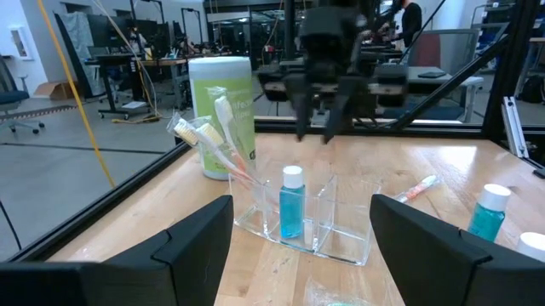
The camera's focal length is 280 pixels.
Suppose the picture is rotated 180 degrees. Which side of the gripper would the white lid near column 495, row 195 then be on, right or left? left
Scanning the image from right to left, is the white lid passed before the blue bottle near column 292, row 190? yes
